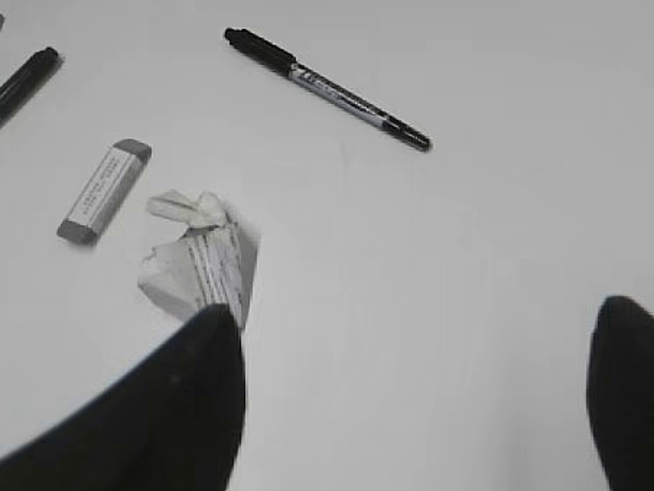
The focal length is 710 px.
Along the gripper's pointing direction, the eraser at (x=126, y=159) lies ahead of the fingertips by 26 centimeters.
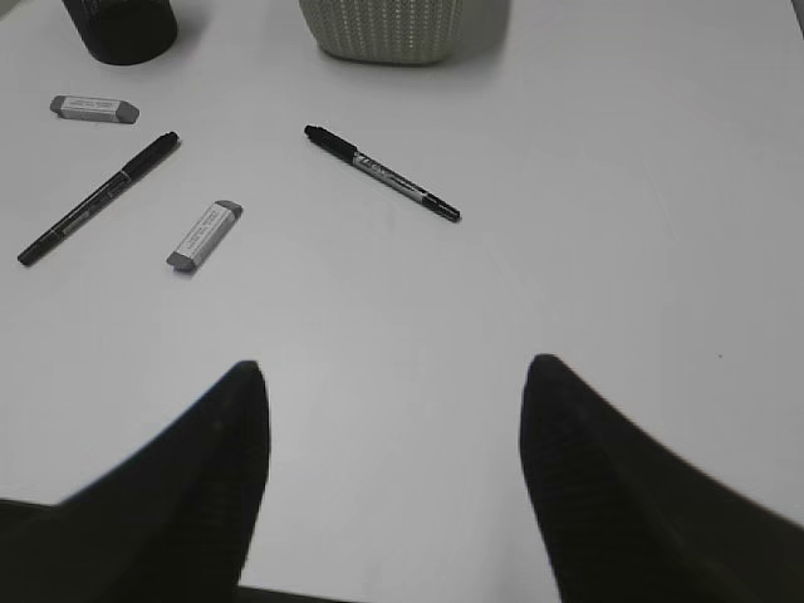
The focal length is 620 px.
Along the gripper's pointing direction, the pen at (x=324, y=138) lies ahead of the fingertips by 36 centimeters.
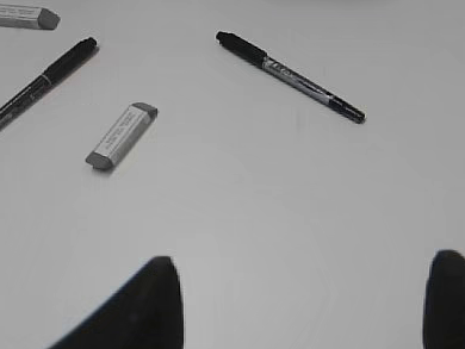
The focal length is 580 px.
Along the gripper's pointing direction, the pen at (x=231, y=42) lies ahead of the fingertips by 36 centimeters.
